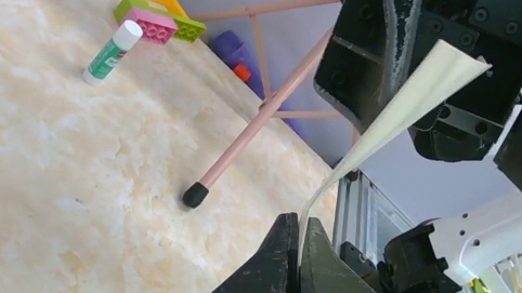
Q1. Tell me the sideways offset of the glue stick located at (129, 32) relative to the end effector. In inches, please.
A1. 6.4 left

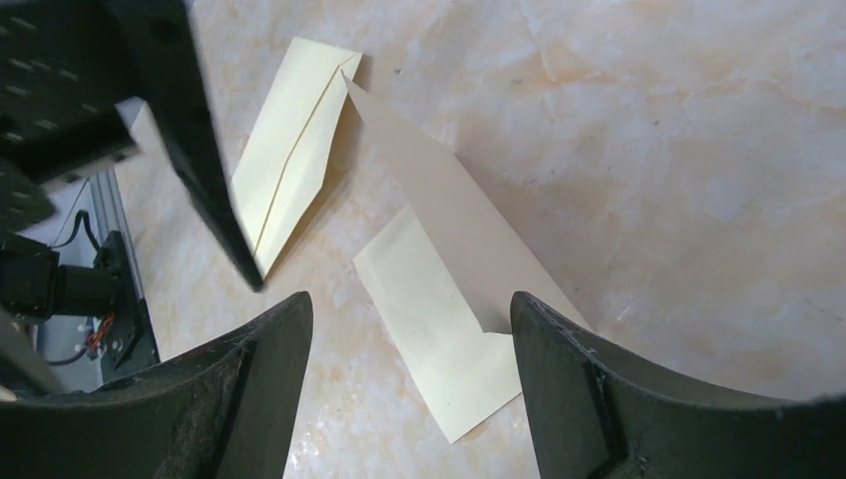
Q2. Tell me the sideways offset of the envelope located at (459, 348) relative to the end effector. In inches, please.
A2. 1.0 right

